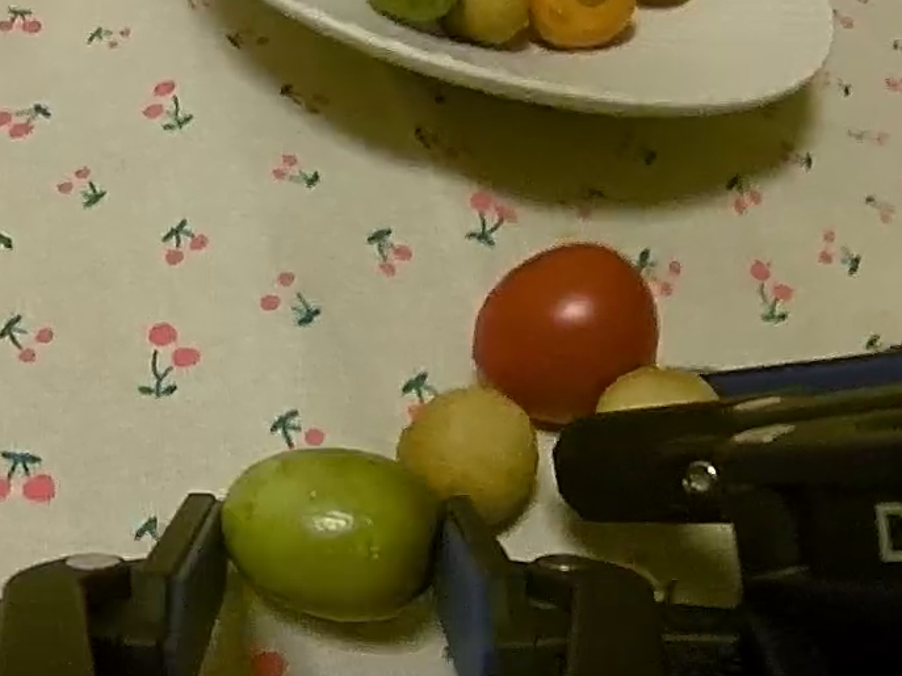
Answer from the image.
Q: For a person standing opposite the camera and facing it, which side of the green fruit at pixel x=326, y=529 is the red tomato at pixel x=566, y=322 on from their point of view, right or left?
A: left
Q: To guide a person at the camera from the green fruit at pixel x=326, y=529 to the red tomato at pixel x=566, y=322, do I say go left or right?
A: right
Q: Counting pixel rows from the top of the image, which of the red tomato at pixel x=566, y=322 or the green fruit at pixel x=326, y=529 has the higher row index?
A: the green fruit
